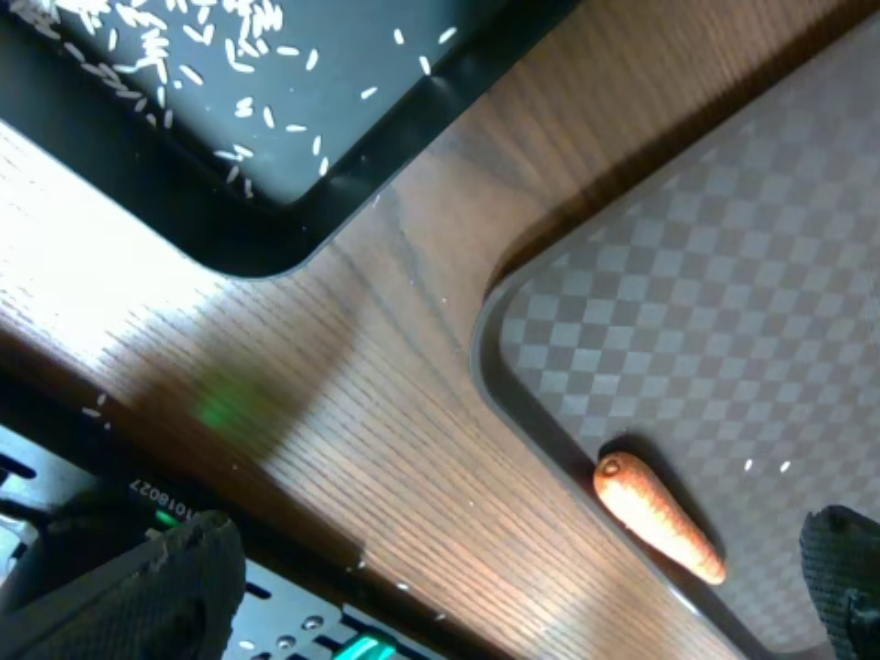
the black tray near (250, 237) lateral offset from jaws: 8.9 centimeters to the left
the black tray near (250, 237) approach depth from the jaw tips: 12.1 centimeters
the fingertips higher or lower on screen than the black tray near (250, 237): lower
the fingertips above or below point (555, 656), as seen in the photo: above
